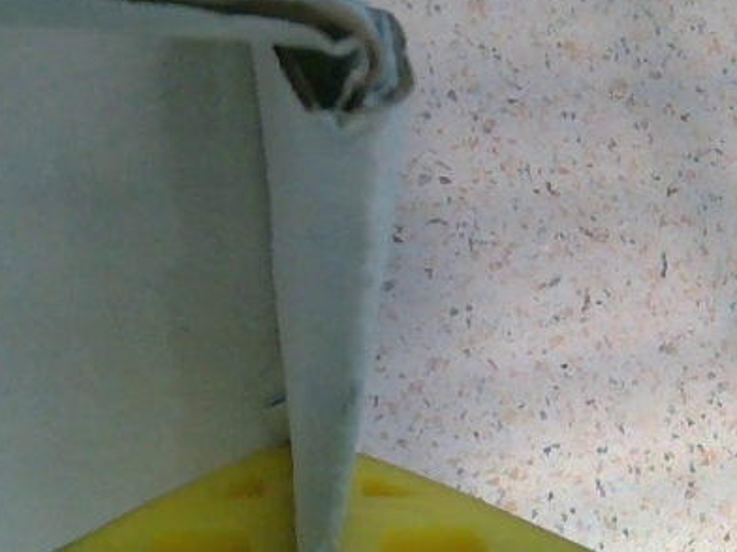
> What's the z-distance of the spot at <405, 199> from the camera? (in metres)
0.198 m
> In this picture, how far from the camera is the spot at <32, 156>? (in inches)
6.0 in
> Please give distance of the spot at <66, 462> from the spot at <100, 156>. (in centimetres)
6.6 cm
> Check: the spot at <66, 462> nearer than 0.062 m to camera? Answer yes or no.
no
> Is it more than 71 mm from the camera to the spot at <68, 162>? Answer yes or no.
yes
